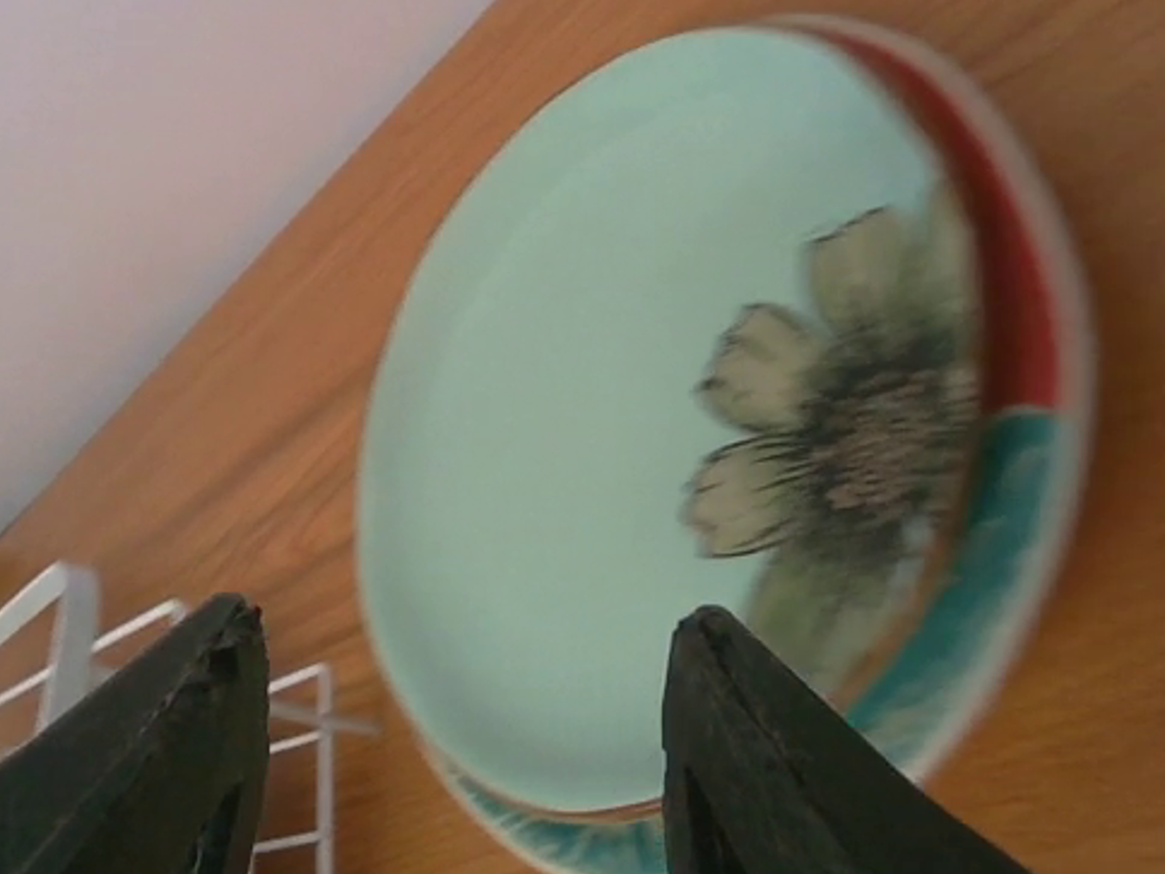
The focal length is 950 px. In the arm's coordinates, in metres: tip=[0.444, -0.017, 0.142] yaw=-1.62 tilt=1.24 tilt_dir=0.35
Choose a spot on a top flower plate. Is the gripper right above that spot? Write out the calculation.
Top flower plate: pixel (679, 376)
Going straight down, the gripper lands at: (1037, 759)
Offset right in the picture ≈ -0.050 m
Offset up in the picture ≈ 0.094 m
Picture right, in the arm's axes = (cos(yaw), sin(yaw)) = (cos(-1.62), sin(-1.62)) = (-0.049, -0.999)
Picture up, in the arm's axes = (-sin(yaw), cos(yaw)) = (0.999, -0.049)
Move = offset right × picture right + offset up × picture up = -0.050 × (-0.049, -0.999) + 0.094 × (0.999, -0.049) = (0.096, 0.045) m
Target = tip + move = (0.444, -0.017) + (0.096, 0.045) = (0.540, 0.028) m
Length of the move = √(0.096² + 0.045²) = 0.106 m
Lined up (within 0.02 m)? 0.106 ≥ 0.02, so no
